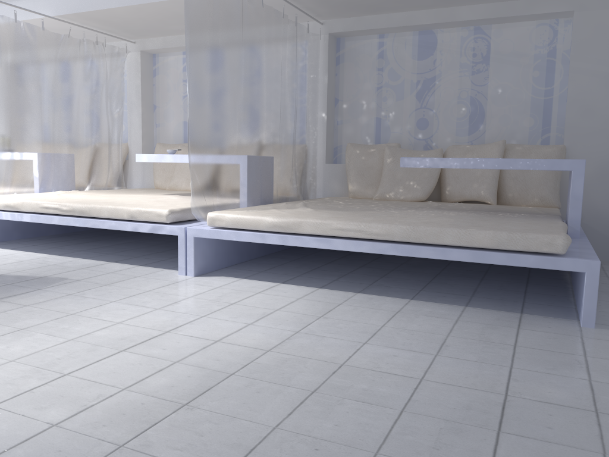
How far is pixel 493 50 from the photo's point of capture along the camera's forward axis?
14.5 feet

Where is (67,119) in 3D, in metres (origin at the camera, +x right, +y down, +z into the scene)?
(-2.25, -1.04, 5.00)

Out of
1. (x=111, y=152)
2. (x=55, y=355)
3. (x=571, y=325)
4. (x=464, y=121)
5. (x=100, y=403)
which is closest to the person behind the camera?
(x=100, y=403)

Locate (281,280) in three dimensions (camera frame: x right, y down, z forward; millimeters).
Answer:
(-140, 311, 3152)

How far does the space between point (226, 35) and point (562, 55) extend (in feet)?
8.80

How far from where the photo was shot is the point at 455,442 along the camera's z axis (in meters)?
1.33

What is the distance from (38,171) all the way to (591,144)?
4.62 metres

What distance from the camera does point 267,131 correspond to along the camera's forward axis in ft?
13.3

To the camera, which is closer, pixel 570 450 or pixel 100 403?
pixel 570 450

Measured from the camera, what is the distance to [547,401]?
158 centimetres

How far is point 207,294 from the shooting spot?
9.11ft

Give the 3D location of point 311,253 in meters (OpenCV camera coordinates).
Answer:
(0.05, 0.20, 4.12)

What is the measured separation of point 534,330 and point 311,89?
3.13 m

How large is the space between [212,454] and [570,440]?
2.98ft

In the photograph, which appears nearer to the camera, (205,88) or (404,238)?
(404,238)

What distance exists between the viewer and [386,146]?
458 centimetres

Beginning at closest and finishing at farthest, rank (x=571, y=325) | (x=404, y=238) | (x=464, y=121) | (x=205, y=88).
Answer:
1. (x=571, y=325)
2. (x=404, y=238)
3. (x=205, y=88)
4. (x=464, y=121)

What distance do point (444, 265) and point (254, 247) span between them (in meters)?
1.37

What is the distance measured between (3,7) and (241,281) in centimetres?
406

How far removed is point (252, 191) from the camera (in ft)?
12.6

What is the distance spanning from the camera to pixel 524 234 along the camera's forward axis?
2419 mm

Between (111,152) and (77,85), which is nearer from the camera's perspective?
(77,85)

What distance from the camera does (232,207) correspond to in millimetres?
3701
